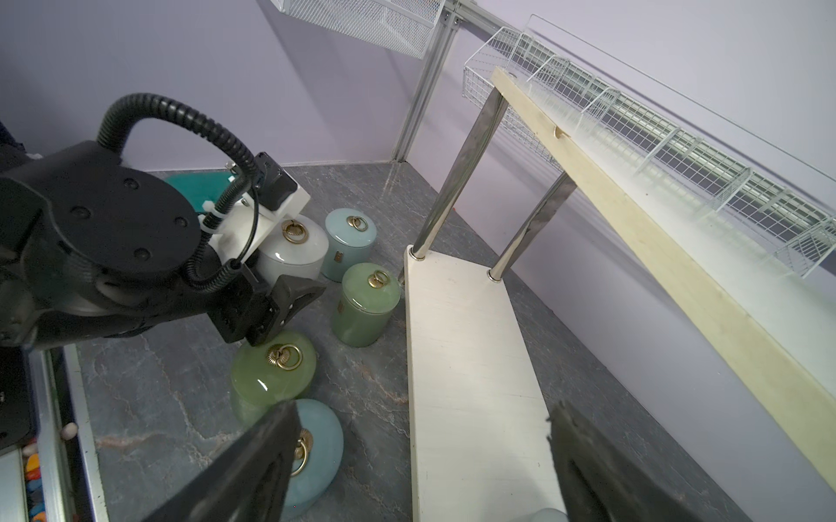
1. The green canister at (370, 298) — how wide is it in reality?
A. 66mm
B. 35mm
A. 66mm
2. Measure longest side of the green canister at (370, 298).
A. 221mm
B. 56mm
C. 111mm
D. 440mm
C. 111mm
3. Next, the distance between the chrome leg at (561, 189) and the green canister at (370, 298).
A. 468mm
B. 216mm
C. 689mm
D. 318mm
D. 318mm
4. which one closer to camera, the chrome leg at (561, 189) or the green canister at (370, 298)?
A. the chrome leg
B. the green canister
B. the green canister
